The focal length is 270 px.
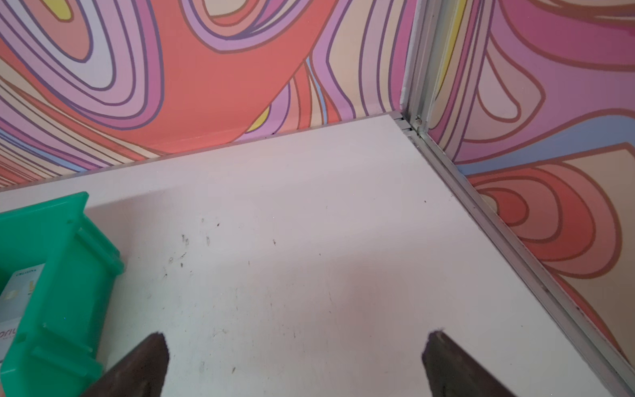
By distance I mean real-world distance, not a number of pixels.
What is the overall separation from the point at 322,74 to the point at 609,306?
384 millimetres

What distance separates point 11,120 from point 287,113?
39.6cm

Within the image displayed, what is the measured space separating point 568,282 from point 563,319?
0.229 ft

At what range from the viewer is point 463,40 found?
1.139 feet

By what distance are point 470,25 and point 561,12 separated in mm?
108

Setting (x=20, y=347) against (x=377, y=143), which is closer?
(x=20, y=347)

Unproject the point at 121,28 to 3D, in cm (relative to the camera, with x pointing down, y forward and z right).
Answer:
(-19.9, 31.4, -24.5)

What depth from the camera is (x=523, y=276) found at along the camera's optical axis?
25.3 centimetres

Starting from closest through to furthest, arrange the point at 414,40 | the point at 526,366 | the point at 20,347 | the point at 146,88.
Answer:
1. the point at 20,347
2. the point at 526,366
3. the point at 146,88
4. the point at 414,40

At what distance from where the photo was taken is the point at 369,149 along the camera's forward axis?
1.240 ft

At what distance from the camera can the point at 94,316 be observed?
0.219 meters

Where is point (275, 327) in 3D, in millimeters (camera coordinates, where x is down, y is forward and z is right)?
(102, 227, -37)

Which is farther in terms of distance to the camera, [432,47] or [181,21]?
[432,47]

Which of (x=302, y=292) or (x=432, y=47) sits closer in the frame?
(x=302, y=292)

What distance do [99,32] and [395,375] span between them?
46.7 centimetres

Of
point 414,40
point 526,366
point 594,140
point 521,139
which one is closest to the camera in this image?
point 526,366

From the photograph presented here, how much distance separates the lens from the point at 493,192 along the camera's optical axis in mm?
353

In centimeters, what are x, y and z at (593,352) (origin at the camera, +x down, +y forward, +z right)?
(10.5, 21.8, 20.1)

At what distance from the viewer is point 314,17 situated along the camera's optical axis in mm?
355

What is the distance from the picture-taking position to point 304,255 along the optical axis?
10.77 inches

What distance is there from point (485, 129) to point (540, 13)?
11.7 centimetres

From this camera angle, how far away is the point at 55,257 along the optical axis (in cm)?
18.6

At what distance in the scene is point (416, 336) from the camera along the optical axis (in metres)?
0.220
